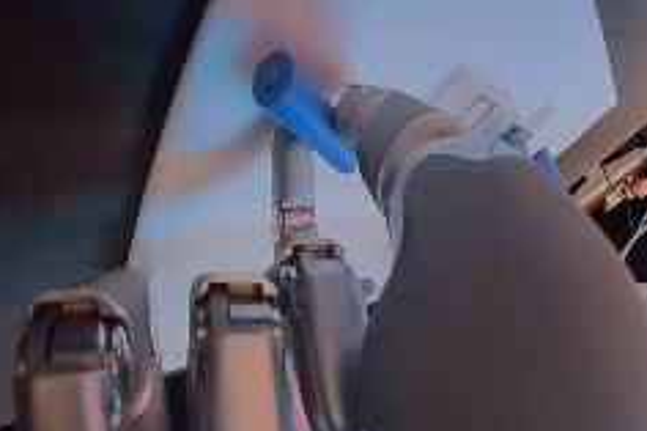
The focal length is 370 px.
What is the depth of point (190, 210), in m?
0.134
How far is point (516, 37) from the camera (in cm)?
14.8
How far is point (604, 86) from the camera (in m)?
0.259
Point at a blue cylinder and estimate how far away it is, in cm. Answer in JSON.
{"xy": [281, 89], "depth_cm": 9.6}
